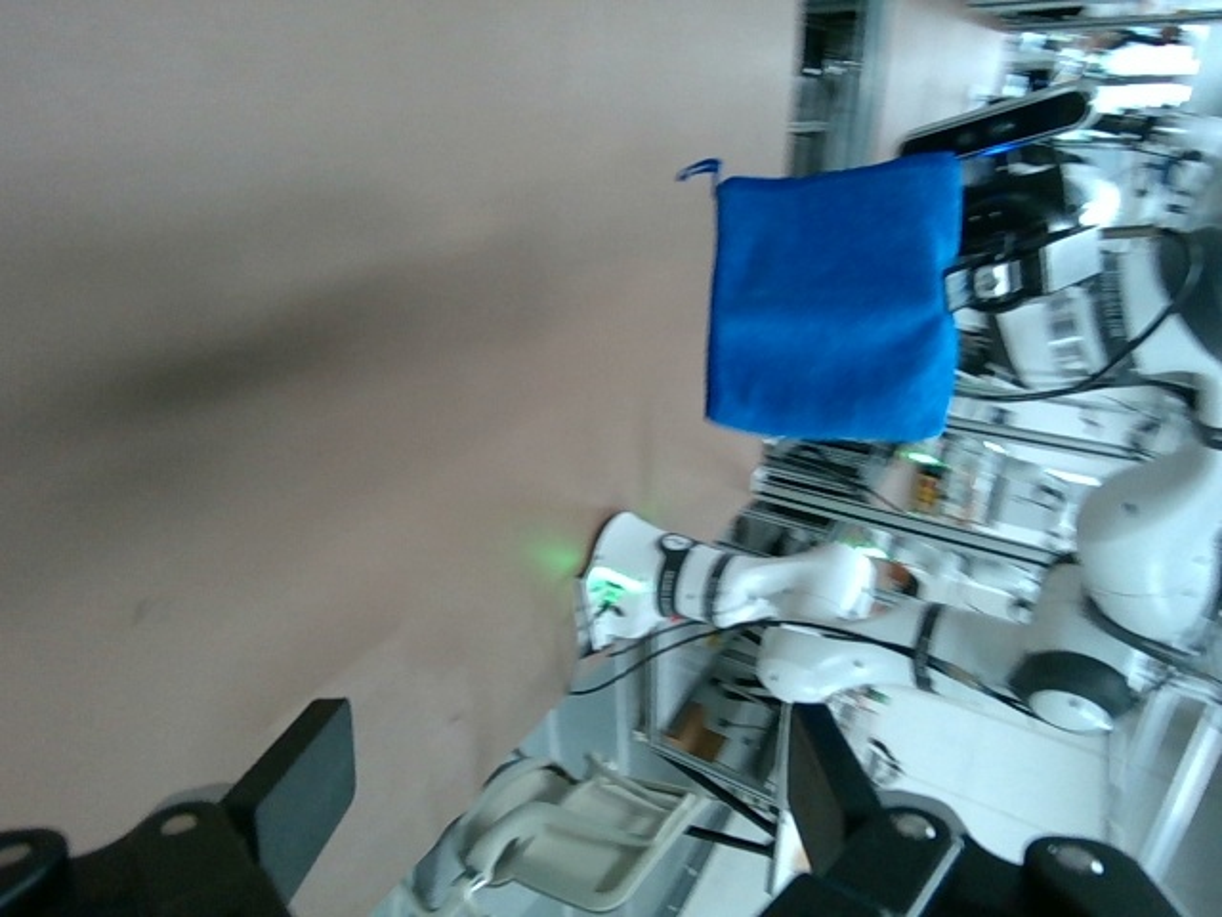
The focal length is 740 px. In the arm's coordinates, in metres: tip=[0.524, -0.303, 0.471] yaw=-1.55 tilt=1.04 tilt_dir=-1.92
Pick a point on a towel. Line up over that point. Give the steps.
Towel: at (835, 297)
Going straight down, the gripper lands: left of the image
Offset right in the image ≈ 0.228 m
Offset up in the image ≈ 0.060 m
Image right, in the arm's axes = (cos(yaw), sin(yaw)) = (cos(-1.55), sin(-1.55)) = (0.021, -1.000)
Image up, in the arm's axes = (-sin(yaw), cos(yaw)) = (1.000, 0.021)
Move = offset right · image right + offset up · image up = 0.228 · (0.021, -1.000) + 0.060 · (1.000, 0.021) = (0.065, -0.227) m
New position = tip + move = (0.524, -0.303) + (0.065, -0.227) = (0.589, -0.530) m
Length of the move = √(0.065² + (-0.227)²) = 0.236 m
Lined up already (within 0.02 m)? 0.236 ≥ 0.02, so no
